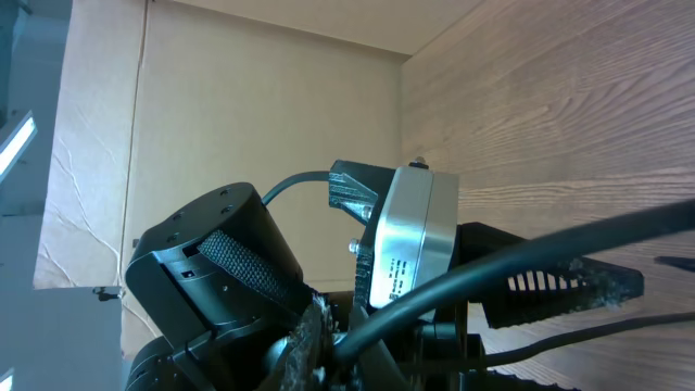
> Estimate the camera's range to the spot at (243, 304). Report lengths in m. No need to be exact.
0.17
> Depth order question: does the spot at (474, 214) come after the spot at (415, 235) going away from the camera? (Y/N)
Y
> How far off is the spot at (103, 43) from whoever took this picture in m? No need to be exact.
0.78
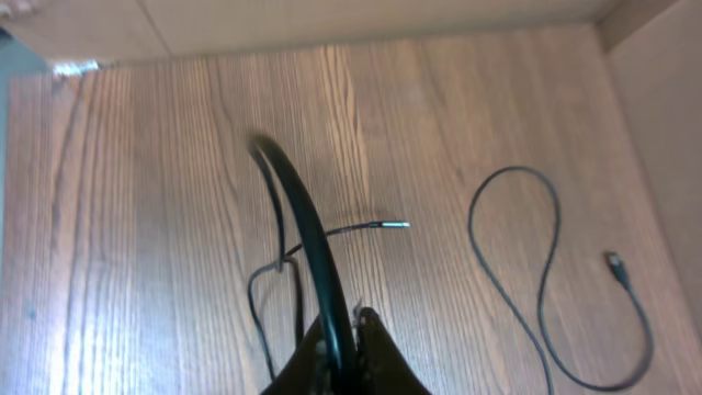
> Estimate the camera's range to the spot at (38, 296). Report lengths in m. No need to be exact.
0.39
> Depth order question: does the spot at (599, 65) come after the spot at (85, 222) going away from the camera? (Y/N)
Y
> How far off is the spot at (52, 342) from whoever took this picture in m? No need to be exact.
0.38
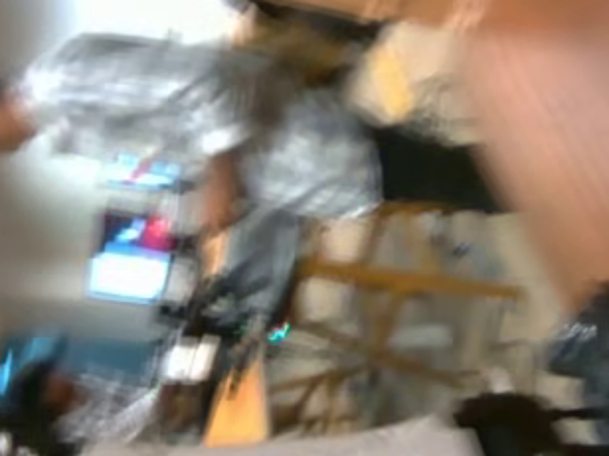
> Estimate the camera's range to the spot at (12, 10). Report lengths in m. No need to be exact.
3.28
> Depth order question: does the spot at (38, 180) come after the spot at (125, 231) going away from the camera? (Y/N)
Y
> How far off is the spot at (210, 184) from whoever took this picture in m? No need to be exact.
1.26
